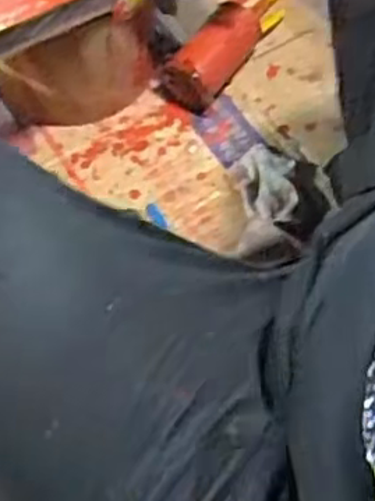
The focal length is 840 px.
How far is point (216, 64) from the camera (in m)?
0.989
